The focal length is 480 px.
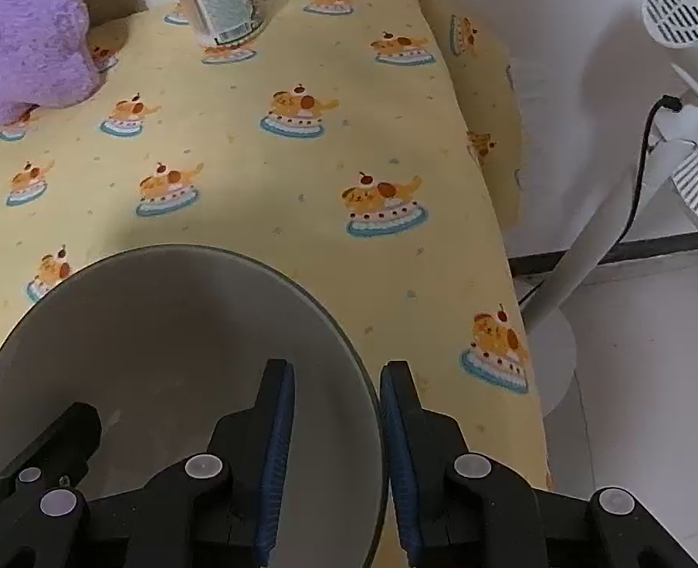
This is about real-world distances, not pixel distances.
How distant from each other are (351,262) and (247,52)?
168 mm

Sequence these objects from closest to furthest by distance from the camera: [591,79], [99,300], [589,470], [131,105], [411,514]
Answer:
[411,514]
[99,300]
[131,105]
[591,79]
[589,470]

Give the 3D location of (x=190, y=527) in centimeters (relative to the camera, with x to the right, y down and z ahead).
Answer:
(-2.4, 3.9, 6.5)

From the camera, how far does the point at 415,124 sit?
240mm

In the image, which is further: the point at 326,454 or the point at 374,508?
the point at 326,454

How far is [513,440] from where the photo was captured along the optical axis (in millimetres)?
176

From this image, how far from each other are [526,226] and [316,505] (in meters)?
0.704

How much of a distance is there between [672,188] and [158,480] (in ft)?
1.478

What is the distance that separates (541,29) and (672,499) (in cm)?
91.1

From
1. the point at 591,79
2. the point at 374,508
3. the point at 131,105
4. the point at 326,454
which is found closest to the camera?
the point at 374,508

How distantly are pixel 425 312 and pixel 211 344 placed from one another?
9.1 centimetres

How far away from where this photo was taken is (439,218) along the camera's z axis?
0.709 ft

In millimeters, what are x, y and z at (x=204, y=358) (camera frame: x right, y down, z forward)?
(-48, 26, 154)

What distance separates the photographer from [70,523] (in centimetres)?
6.2

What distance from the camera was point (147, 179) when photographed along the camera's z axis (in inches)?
9.61

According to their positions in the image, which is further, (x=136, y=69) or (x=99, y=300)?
(x=136, y=69)

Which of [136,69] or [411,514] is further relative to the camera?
[136,69]

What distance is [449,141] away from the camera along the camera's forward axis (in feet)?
0.770

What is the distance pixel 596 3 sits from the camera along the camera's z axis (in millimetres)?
355

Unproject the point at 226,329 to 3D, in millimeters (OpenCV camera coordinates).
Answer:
(-39, 15, 147)

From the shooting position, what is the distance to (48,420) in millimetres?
131

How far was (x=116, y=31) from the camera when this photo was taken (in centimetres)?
31.5

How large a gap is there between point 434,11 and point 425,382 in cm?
31.9
